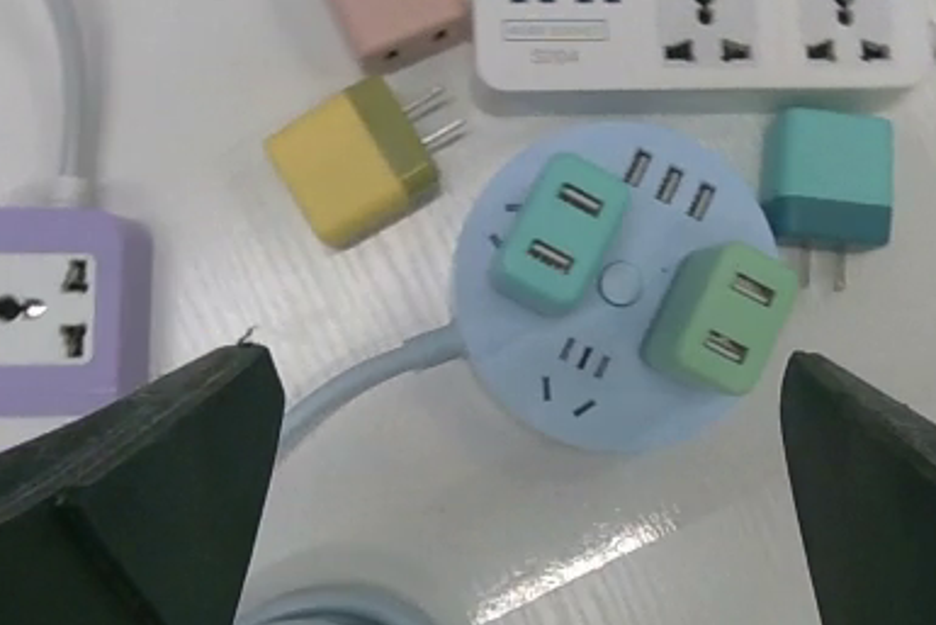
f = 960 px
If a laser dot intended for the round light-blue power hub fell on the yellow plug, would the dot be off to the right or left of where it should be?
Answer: Left
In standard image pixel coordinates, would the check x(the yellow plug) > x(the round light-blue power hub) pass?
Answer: No
